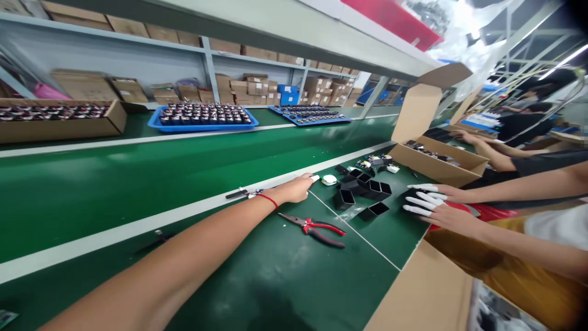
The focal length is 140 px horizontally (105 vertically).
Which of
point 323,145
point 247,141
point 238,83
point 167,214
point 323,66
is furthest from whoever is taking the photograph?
point 323,66

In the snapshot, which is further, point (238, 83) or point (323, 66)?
point (323, 66)

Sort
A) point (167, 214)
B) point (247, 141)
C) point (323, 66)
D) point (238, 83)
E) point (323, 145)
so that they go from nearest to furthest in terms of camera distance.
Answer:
point (167, 214) < point (247, 141) < point (323, 145) < point (238, 83) < point (323, 66)

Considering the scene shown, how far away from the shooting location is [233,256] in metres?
0.28

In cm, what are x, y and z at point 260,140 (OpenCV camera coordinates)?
(-14.2, -14.6, 66.0)

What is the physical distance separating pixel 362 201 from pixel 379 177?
0.21 metres

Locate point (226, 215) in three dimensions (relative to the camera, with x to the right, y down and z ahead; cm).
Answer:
(-8.7, 9.1, 19.2)

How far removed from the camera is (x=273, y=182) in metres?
0.42

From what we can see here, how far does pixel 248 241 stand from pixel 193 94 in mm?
3206

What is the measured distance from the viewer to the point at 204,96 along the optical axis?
2.47 meters

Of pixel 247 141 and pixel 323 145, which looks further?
pixel 323 145

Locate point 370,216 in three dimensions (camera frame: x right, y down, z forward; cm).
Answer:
(21.2, 18.7, 38.7)

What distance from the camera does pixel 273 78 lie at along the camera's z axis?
298.6cm

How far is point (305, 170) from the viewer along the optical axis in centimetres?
51.1

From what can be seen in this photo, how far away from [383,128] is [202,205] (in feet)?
5.55

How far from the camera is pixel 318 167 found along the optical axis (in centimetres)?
53.3

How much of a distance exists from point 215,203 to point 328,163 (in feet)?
1.37

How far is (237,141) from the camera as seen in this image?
63.3cm

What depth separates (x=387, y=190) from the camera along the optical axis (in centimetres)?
42.3

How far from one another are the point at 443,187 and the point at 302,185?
442 millimetres

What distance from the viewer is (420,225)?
0.40 m

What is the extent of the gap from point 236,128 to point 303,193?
559mm
